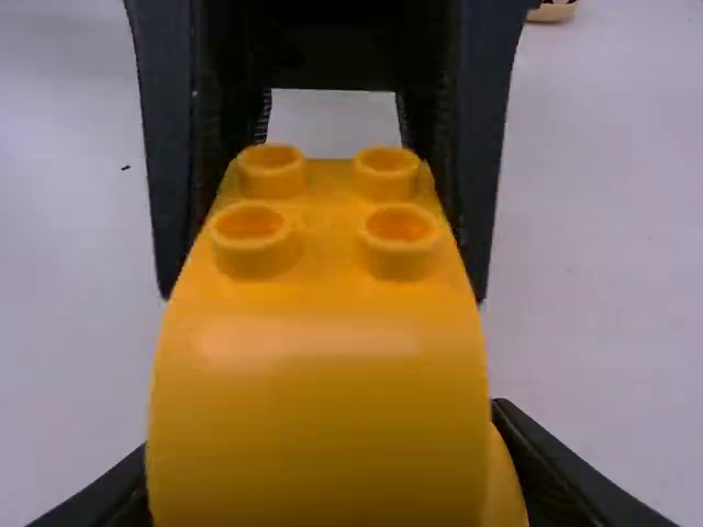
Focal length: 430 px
Operator: Tell me the up/down offset of the yellow block near 321,390 relative to the end effector's line of sight in the wrist image.
1: down 44 mm
2: up 44 mm
Robot: 2
Operator: Guess how far the yellow block near 321,390 is from the lens.
1: 41 mm
2: 147 mm
3: 78 mm
Robot: 1
Operator: Sideways, where's the yellow block near 321,390 compared to the fingertips? Roughly is fine.
Robot: left 4 mm
